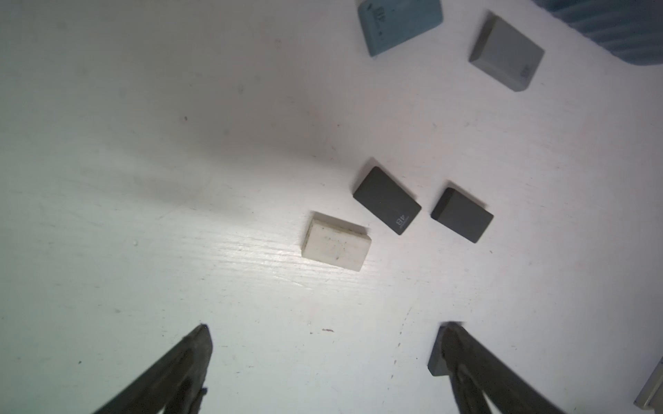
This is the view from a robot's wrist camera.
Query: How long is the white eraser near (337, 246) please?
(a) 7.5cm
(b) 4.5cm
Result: (b)
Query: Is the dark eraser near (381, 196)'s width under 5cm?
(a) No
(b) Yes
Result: (b)
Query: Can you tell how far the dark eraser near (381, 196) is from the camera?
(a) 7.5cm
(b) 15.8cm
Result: (b)
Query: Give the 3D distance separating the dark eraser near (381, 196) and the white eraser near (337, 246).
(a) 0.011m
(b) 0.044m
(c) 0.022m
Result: (b)
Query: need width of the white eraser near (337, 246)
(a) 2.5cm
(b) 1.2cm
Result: (a)
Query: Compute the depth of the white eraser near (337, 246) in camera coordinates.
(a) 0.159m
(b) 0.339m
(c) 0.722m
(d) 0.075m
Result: (a)
